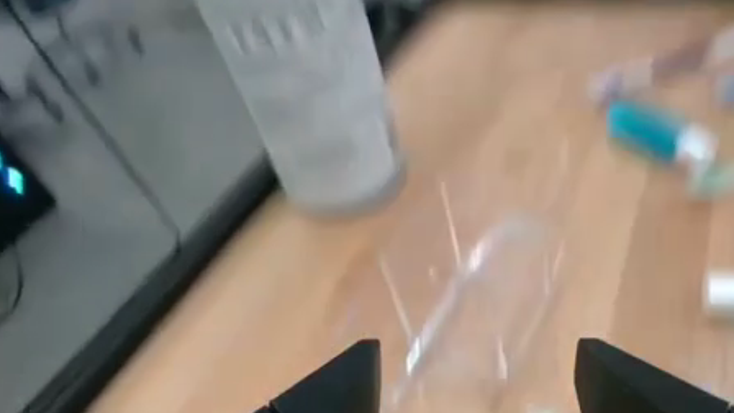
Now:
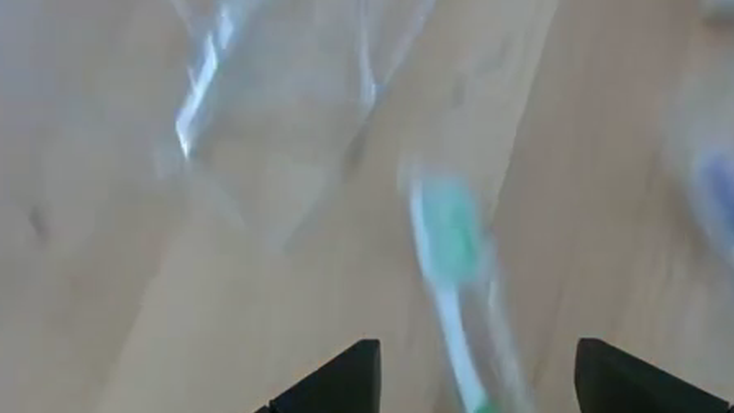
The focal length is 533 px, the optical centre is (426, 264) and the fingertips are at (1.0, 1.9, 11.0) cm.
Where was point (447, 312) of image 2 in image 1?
out of view
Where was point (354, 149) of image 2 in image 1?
[494, 404]
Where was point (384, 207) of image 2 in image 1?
out of view
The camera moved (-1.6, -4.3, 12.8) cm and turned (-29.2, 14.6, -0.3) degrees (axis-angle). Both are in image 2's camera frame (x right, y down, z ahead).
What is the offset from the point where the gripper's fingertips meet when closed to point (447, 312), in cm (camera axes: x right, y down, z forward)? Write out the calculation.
In image 1: out of view, so can't triangulate
Estimated depth ≈ 15.7 cm
Right of the camera = (x - centre x) · depth / focal length = (447 - 426) · 15.7 / 533 = 0.6 cm
Down from the camera = (y - centre y) · depth / focal length = (312 - 264) · 15.7 / 533 = 1.4 cm
Offset = (right, down, depth) - fingertips = (0.6, 1.4, 15.7) - (1.0, 1.9, 11.0) = (-0.4, -0.5, 4.7) cm
Between the fingers? no
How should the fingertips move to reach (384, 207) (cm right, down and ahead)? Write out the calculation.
In image 1: out of view, so can't triangulate
Estimated depth ≈ 16.3 cm
Right of the camera = (x - centre x) · depth / focal length = (384 - 426) · 16.3 / 533 = -1.3 cm
Down from the camera = (y - centre y) · depth / focal length = (207 - 264) · 16.3 / 533 = -1.7 cm
Offset = (right, down, depth) - fingertips = (-1.3, -1.7, 16.3) - (1.0, 1.9, 11.0) = (-2.3, -3.6, 5.3) cm
Between the fingers? no
